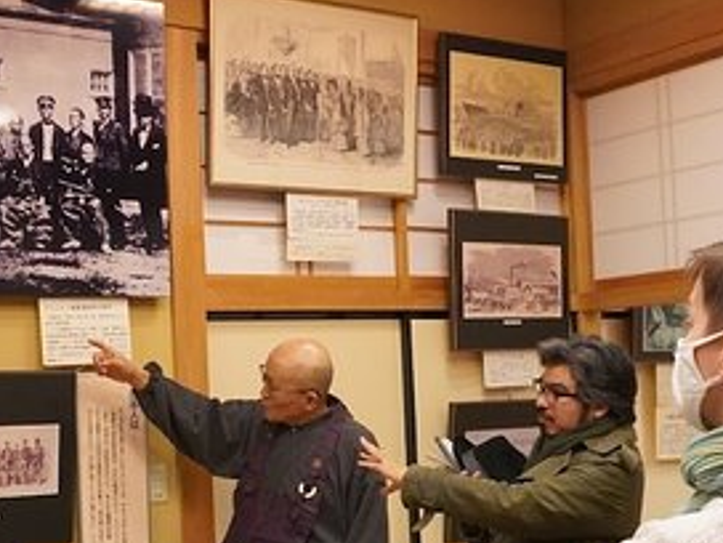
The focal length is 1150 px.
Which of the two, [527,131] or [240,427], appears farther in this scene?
[527,131]

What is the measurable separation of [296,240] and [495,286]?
815 millimetres

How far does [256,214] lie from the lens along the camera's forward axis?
3641 millimetres

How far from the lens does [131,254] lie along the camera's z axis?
332 centimetres

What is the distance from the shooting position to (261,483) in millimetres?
3192

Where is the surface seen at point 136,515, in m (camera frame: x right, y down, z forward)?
(-0.65, 0.70, 3.24)

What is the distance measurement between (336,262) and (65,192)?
3.08 ft

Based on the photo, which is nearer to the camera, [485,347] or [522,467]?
[522,467]

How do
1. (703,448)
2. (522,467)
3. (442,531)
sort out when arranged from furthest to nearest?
(442,531) → (522,467) → (703,448)

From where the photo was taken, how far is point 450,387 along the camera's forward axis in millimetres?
3999

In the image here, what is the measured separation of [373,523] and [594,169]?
183 cm

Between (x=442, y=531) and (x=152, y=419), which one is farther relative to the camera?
(x=442, y=531)

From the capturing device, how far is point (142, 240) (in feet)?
11.0

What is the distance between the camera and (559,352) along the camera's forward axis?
9.08 ft

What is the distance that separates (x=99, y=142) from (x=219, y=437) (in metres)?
0.91

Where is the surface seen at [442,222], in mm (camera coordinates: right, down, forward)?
(279, -167, 4062)

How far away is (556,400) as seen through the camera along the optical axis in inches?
109

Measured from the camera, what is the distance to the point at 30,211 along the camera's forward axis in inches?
124

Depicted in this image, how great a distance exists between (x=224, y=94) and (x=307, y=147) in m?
0.32

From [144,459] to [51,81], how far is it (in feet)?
3.61

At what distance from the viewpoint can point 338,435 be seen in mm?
3188

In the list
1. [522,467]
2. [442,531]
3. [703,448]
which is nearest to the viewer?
[703,448]

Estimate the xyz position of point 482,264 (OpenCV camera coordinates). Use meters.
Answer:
(0.42, -0.02, 4.06)
